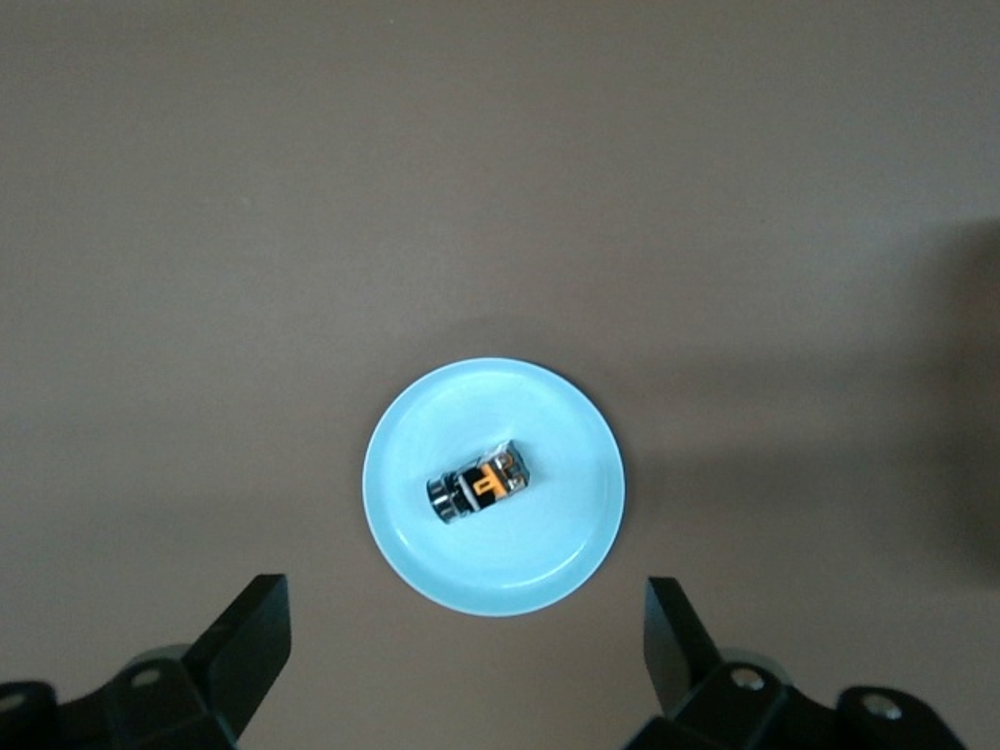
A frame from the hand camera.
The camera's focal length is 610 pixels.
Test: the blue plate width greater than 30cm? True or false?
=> False
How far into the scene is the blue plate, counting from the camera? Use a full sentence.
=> By my estimate, the blue plate is 44.6cm from the camera.
